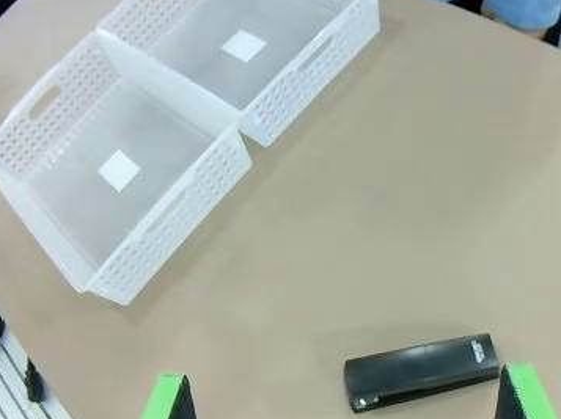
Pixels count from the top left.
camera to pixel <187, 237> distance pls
56.3 cm
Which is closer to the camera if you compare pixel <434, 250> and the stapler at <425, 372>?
the stapler at <425, 372>
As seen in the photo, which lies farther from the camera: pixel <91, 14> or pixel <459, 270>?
pixel <91, 14>
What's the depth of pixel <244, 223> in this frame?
55.0 cm
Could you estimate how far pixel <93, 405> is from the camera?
51.0 cm
